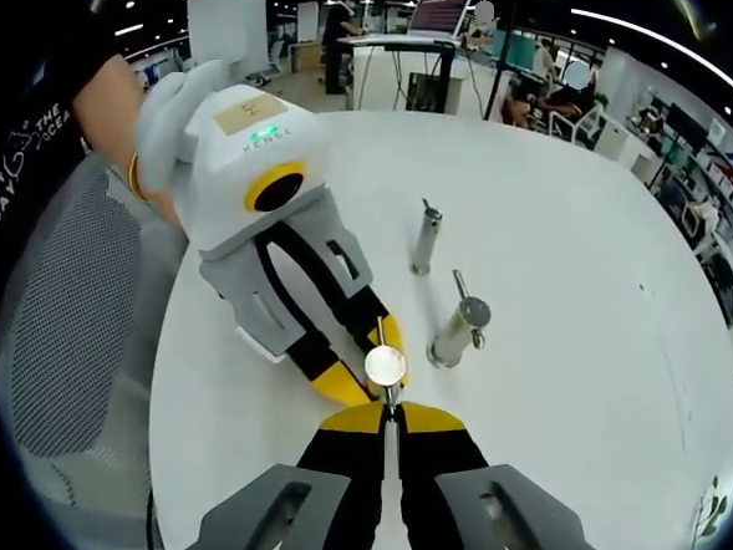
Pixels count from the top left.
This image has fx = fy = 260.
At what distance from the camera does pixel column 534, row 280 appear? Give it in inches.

8.9

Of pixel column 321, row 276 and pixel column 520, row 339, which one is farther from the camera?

pixel column 520, row 339

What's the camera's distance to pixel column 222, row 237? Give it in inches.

3.9

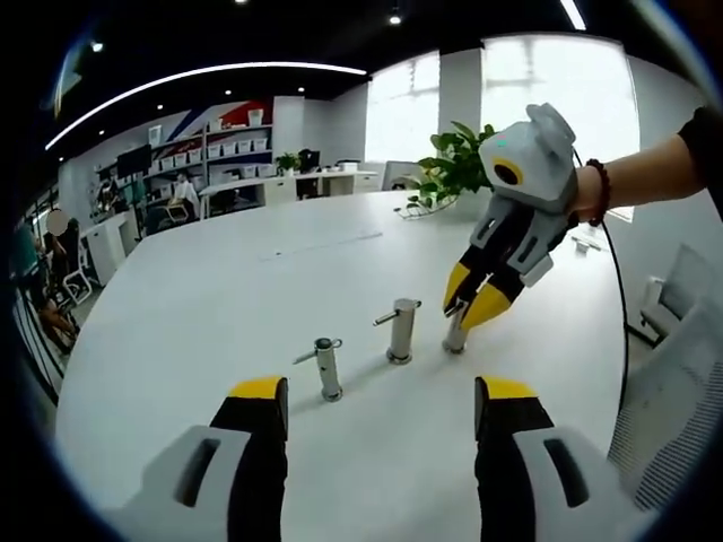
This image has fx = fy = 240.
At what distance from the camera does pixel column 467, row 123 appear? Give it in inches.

88.4

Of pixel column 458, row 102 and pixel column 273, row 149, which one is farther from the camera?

pixel column 273, row 149

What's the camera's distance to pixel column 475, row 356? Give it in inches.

9.2

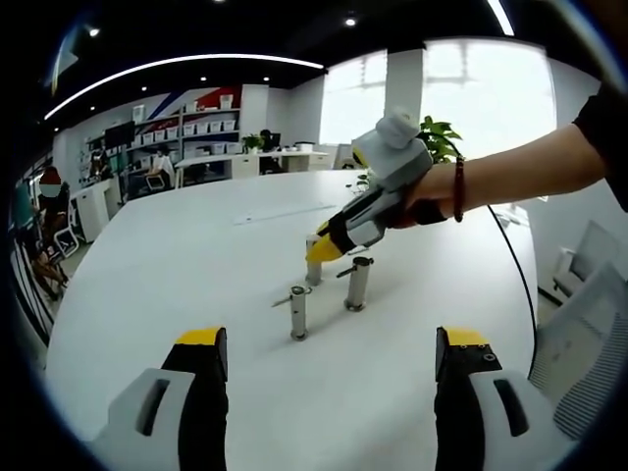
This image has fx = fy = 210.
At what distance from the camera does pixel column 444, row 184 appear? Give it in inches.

7.4

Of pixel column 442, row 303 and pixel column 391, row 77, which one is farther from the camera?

pixel column 391, row 77

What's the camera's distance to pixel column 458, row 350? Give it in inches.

2.9

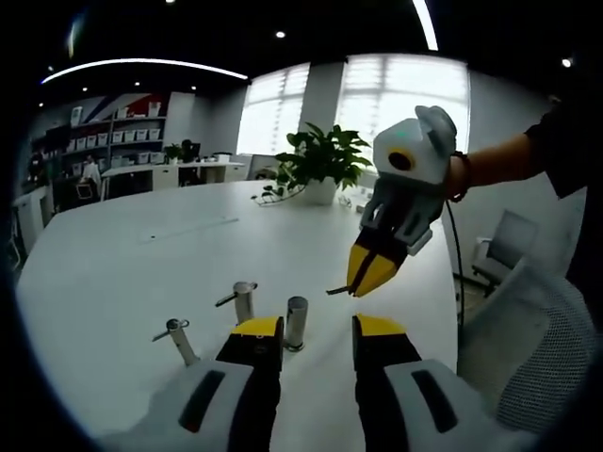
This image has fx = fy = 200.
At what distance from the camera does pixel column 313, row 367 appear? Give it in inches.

6.7

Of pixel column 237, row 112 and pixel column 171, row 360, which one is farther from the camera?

pixel column 237, row 112

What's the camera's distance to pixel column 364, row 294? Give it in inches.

7.1

